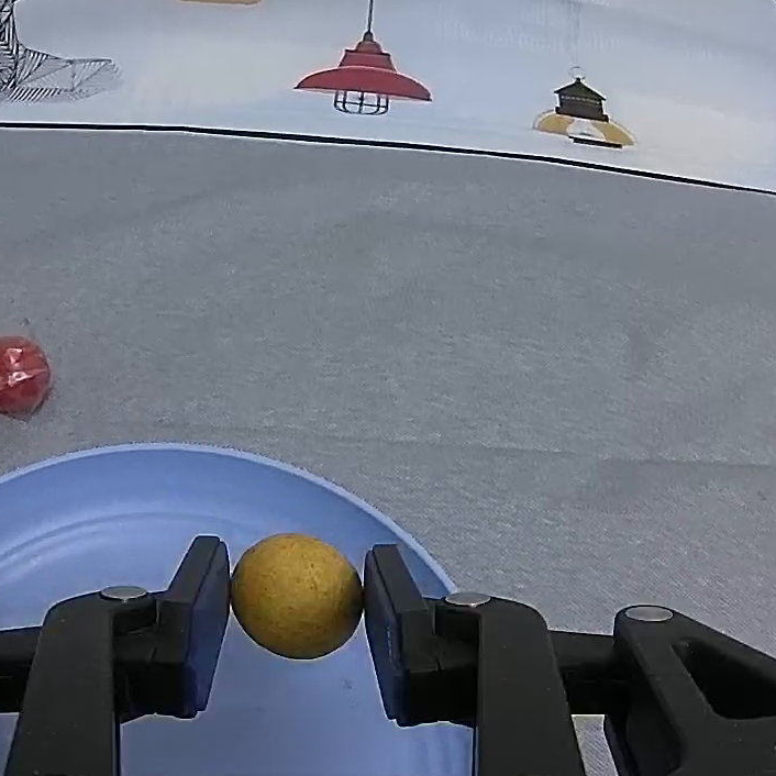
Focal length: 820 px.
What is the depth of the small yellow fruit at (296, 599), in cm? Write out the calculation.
Physical size ≈ 2.1 cm
Edge pixels: (296, 534), (296, 658)
Size in the image = 658 − 534 = 124 px
Distance = focal length × physical size ÷ size in the image = 820 × 2.1 ÷ 124 = 13.9 cm
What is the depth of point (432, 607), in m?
0.107
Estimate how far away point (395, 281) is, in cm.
36.1
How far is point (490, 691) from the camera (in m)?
0.076
